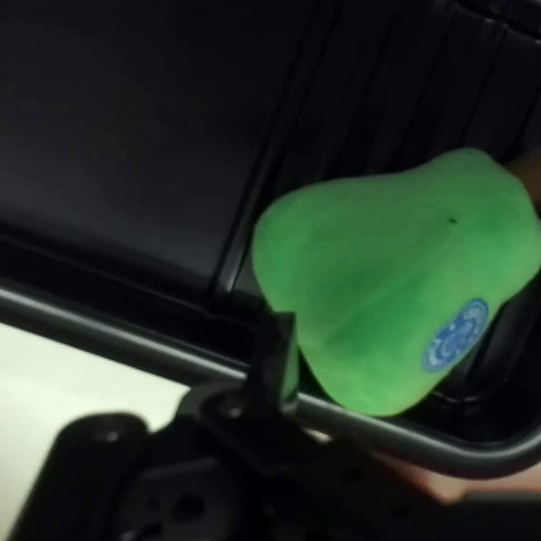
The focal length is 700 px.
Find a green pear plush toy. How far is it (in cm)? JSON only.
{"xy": [396, 254], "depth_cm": 18.0}
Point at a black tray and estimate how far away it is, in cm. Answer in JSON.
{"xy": [95, 68], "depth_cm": 22.2}
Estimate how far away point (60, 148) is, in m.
0.226
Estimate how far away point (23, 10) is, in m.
0.218
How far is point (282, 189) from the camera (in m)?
0.232
